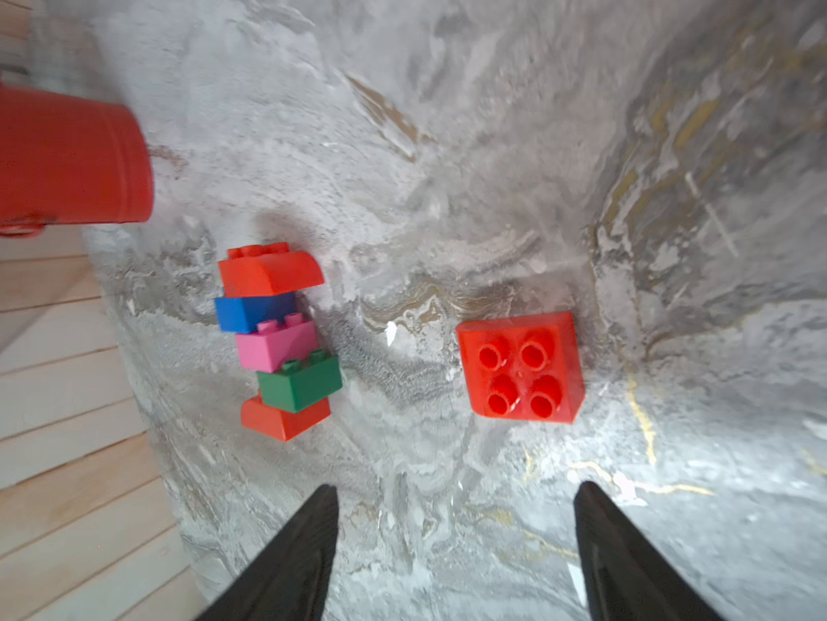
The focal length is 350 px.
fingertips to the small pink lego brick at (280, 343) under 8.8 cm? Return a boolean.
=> False
